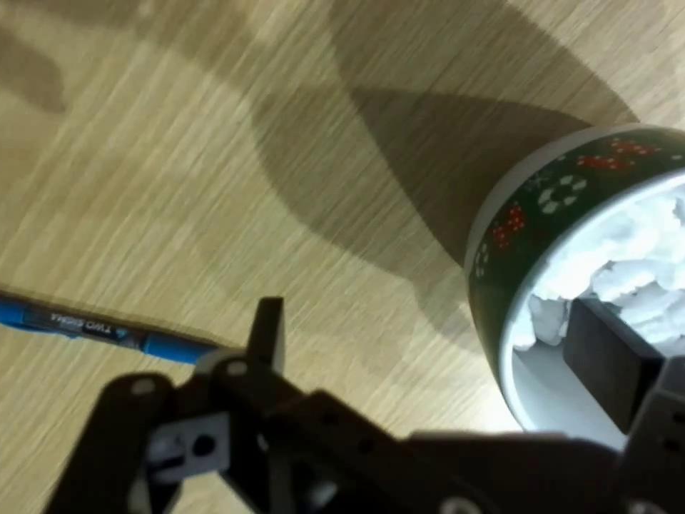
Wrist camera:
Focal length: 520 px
Input: What's the depth of the mug at (x=511, y=263) in this frame?
Output: roughly 17.4 centimetres
Input: Depth estimate for the point at (x=268, y=106), please.
Output: roughly 22.0 centimetres
Input: Give the 3D distance separating the point at (x=141, y=178) and the mug at (x=511, y=263).
Output: roughly 16.1 centimetres
Input: Say the depth of the point at (x=531, y=26).
Output: roughly 21.0 centimetres
Input: distance from camera to the point at (x=399, y=377)?
Output: roughly 28.5 centimetres
Input: How far does the point at (x=141, y=178) lie from the point of view of this shot?
Output: roughly 23.2 centimetres
